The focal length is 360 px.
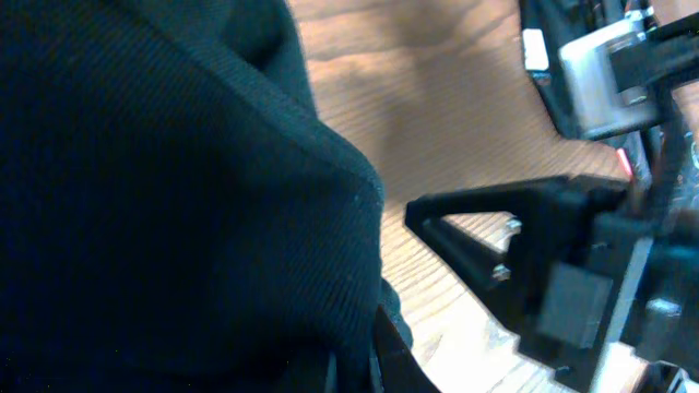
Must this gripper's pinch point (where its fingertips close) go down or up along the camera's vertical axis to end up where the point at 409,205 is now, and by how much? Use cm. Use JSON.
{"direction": "up", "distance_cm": 2.9}

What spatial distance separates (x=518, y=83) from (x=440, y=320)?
0.219m

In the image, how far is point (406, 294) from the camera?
9.33 inches

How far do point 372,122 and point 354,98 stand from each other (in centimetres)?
2.0

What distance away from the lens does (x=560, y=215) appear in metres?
0.132

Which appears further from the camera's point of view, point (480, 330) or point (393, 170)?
point (480, 330)

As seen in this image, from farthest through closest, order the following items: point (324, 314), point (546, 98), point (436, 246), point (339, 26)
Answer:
point (546, 98)
point (339, 26)
point (436, 246)
point (324, 314)

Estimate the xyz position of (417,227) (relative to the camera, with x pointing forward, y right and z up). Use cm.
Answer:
(19.3, 3.5, -1.7)

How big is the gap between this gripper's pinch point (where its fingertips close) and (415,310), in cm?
15.7

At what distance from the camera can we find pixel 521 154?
1.020 feet

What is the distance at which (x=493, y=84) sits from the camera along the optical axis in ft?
0.983

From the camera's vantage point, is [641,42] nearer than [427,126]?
Yes

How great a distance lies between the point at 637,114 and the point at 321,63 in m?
0.163

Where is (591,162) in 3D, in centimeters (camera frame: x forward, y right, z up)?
(36.7, 24.9, 3.7)

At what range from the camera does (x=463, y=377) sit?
0.256 m

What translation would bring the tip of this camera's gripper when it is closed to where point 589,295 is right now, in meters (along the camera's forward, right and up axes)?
(0.018, 0.077, 0.002)

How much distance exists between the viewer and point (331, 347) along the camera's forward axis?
0.245 ft

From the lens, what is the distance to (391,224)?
23.6 centimetres

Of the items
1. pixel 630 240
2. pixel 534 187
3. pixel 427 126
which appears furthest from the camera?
pixel 427 126

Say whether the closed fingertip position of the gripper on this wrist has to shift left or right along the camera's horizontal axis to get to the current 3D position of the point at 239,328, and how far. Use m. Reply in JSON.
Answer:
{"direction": "left", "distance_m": 0.027}

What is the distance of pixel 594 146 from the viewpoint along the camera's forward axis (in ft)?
1.226

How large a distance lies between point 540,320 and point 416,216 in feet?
0.264

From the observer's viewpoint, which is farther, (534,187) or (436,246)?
(436,246)

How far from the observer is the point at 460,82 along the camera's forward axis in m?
0.280

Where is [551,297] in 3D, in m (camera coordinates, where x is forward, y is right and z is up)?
(0.125, 0.070, -0.036)

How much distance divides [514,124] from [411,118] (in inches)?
4.56

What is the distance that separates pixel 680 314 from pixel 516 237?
0.056 m
